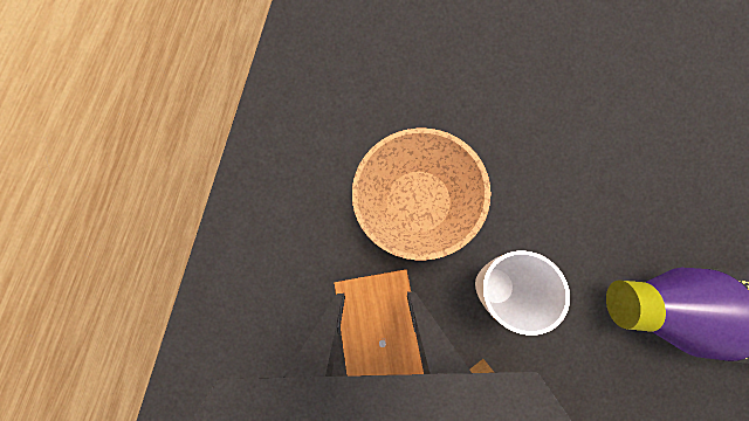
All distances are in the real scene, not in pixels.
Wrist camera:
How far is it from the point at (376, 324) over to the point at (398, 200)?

roughly 100 mm

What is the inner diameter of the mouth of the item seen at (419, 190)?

roughly 92 mm

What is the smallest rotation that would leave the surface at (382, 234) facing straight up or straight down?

roughly 59°

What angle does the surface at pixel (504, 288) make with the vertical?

roughly 89°

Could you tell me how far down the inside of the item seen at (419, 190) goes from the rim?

roughly 32 mm

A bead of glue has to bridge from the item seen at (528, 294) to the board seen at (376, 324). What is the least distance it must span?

roughly 47 mm

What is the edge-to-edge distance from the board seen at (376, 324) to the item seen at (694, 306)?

roughly 129 mm

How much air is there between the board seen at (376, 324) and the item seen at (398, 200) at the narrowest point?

roughly 17 mm

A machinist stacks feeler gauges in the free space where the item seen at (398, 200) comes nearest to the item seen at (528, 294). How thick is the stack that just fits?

roughly 18 mm

